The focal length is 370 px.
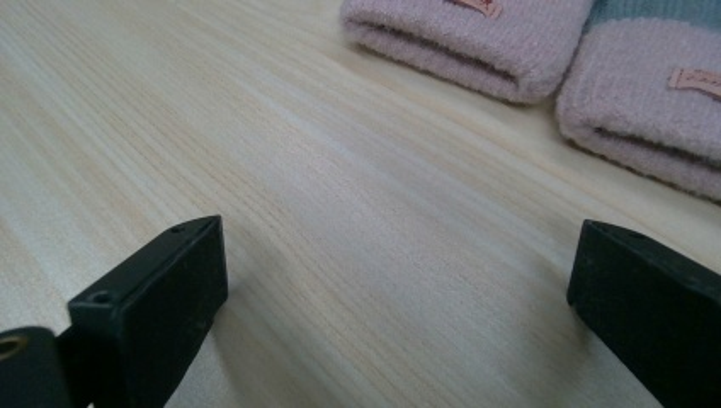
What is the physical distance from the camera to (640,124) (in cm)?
10.3

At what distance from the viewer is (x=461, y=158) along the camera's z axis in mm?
118

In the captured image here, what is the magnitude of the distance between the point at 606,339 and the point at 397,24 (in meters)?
0.107

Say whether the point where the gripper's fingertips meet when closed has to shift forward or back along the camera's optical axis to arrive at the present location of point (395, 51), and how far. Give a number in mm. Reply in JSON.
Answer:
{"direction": "forward", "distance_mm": 19}

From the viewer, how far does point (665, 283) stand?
6.2 cm

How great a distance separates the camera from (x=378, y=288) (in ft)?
0.326

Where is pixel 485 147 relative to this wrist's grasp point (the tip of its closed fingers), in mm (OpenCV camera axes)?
(32, -25, 8)

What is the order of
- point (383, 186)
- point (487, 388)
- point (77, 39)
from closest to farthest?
point (487, 388)
point (383, 186)
point (77, 39)

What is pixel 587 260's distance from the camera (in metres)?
0.079

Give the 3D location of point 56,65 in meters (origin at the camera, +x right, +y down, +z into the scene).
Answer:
(-0.114, -0.052, 0.138)

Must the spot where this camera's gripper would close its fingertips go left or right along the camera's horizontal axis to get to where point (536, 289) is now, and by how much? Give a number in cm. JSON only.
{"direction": "right", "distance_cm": 3.9}

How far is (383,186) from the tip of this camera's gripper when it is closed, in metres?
0.012

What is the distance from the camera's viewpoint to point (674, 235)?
10.6 cm

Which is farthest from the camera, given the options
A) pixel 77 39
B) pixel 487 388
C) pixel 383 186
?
pixel 77 39

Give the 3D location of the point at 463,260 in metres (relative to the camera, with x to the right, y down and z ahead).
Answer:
(0.029, 0.016, 0.103)

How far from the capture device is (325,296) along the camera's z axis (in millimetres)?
99

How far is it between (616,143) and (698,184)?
0.025 meters

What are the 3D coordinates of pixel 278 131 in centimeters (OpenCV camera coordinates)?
(-2.7, -2.4, 12.3)

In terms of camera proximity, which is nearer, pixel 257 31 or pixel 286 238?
pixel 286 238

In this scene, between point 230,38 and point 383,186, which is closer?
point 383,186

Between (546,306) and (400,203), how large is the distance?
0.048 meters

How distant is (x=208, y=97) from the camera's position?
0.130 meters

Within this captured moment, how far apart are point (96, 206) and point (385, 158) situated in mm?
89

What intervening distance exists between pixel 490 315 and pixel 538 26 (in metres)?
0.092

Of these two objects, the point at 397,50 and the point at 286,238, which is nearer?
the point at 286,238

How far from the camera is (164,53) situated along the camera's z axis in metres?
0.140

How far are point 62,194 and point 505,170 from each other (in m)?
0.138
